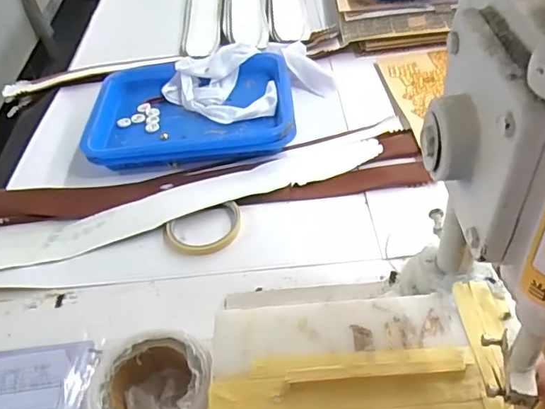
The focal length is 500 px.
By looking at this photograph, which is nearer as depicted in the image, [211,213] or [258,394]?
[258,394]

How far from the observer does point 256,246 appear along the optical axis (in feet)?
1.85

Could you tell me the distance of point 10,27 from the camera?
1932 millimetres

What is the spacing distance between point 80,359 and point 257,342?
7.39 inches

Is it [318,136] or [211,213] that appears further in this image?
[318,136]

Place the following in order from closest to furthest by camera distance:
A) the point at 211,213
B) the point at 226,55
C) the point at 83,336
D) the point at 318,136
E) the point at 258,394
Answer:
the point at 258,394 < the point at 83,336 < the point at 211,213 < the point at 318,136 < the point at 226,55

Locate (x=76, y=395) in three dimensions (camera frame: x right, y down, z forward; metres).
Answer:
(-0.176, 0.172, 0.450)

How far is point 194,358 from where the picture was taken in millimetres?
421

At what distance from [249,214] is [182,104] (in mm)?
231

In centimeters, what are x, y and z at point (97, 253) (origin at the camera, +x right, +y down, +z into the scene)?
(-20.1, 5.7, 57.8)

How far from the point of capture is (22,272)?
0.55 metres

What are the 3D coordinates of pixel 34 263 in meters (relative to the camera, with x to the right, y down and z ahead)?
(-0.266, 0.066, 0.559)

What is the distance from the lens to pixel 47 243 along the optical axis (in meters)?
0.58

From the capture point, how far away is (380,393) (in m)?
0.37

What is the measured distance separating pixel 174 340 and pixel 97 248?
0.20 metres

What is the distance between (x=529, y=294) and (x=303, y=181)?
0.39m

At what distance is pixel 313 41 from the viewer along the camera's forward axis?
0.82 metres

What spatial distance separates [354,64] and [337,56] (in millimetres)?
34

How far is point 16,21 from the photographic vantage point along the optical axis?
77.60 inches

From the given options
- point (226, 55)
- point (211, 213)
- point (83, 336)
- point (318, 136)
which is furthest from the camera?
point (226, 55)

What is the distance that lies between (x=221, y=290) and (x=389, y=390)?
21.3 centimetres

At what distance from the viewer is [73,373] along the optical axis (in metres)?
0.47

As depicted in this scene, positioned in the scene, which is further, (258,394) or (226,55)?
(226,55)
